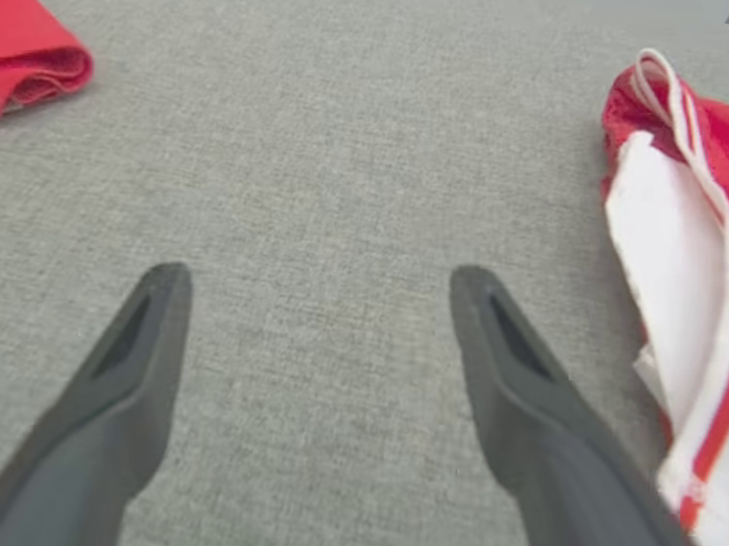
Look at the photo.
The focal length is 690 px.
- I'm wondering how far the spot at pixel x=308, y=162 is from the spot at pixel x=537, y=268.
A. 8 centimeters
B. 17 centimeters
- A
- I'm wondering how far the spot at pixel x=209, y=509 is from the spot at pixel x=188, y=135.
A. 12 centimeters
B. 6 centimeters
- A
- I'm wondering how far the spot at pixel x=666, y=98 is from the spot at pixel x=498, y=27.
A. 8 centimeters
B. 13 centimeters
- B
- what is distance of the spot at pixel x=188, y=135 to the camera
A. 112 centimeters
B. 22 centimeters
C. 65 centimeters
D. 38 centimeters
- B
- What is the distance between the camera and the spot at pixel x=29, y=183?
A. 39 centimeters
B. 55 centimeters
C. 28 centimeters
D. 20 centimeters
- D
- Does the spot at pixel x=498, y=27 or the spot at pixel x=308, y=162 sit farther from the camera?
A. the spot at pixel x=498, y=27
B. the spot at pixel x=308, y=162
- A
- farther from camera: the spot at pixel x=209, y=509 or the spot at pixel x=537, y=268?
A. the spot at pixel x=209, y=509
B. the spot at pixel x=537, y=268
- B
- Work out how far the spot at pixel x=666, y=98 is from the camera's viewpoint.
A. 20 centimeters
B. 36 centimeters
- A
